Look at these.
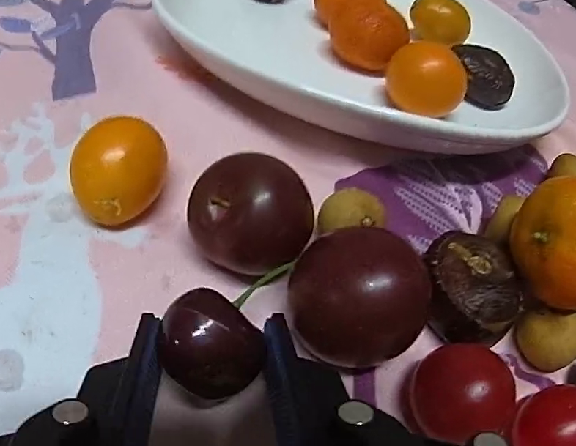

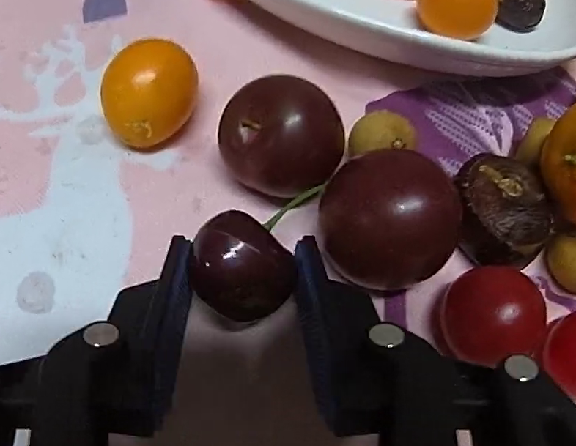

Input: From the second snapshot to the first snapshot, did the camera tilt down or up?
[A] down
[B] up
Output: [B]
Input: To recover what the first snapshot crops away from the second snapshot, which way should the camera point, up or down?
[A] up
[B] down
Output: [B]
